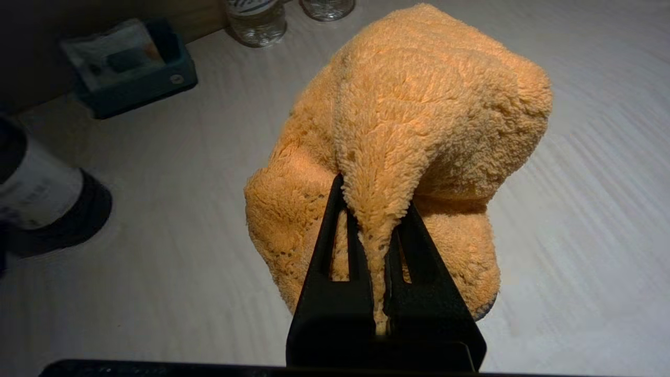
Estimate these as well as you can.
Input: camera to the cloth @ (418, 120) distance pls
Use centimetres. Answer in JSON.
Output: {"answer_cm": 9.5}
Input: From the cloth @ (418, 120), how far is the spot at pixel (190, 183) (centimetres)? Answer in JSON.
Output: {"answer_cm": 27.5}
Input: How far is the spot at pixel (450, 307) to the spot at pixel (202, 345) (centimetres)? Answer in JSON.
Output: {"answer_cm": 23.3}
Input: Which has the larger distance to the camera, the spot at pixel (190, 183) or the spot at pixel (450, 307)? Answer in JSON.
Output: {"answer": "spot at pixel (190, 183)"}
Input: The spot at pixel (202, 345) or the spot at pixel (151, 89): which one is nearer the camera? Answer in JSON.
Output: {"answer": "spot at pixel (202, 345)"}
